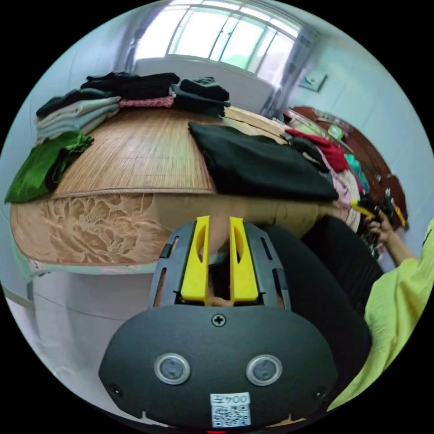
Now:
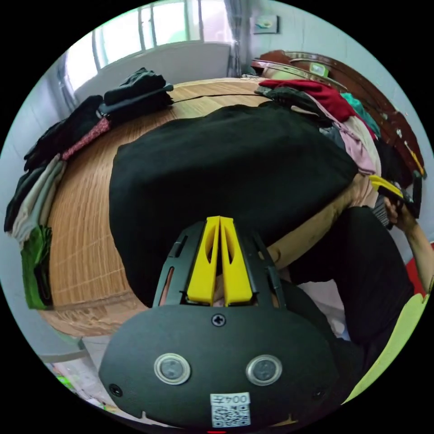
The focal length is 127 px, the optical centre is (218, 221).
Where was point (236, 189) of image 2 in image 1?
[270, 170]
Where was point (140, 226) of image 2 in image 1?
[224, 157]
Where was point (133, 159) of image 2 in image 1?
[210, 132]
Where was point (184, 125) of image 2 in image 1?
[236, 132]
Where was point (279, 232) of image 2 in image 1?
[288, 196]
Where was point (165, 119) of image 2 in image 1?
[218, 124]
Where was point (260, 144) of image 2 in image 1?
[281, 160]
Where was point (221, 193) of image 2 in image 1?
[263, 168]
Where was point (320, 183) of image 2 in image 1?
[311, 190]
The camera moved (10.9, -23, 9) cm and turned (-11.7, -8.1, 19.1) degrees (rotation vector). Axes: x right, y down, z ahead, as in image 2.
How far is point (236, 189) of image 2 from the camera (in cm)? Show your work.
In image 1: (270, 170)
Lens distortion: too large to triangulate
Estimated depth ≈ 21.6 cm
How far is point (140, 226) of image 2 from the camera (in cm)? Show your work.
In image 1: (224, 157)
Lens distortion: too large to triangulate
Estimated depth ≈ 17.2 cm
